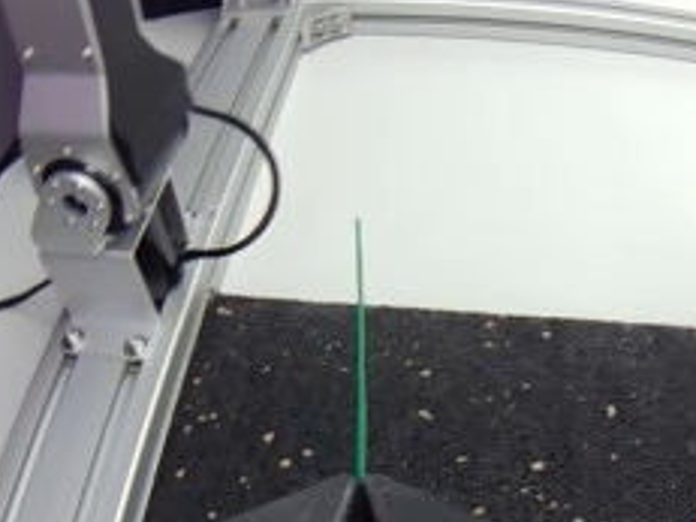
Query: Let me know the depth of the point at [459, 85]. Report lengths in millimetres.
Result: 573 millimeters
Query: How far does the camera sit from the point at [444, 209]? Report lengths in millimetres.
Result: 462 millimeters
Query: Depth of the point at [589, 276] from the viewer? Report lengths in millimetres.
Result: 412 millimeters
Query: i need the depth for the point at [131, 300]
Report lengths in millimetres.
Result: 346 millimeters
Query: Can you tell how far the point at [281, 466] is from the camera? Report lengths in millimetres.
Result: 332 millimeters
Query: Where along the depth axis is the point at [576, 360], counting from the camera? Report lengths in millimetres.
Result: 363 millimeters
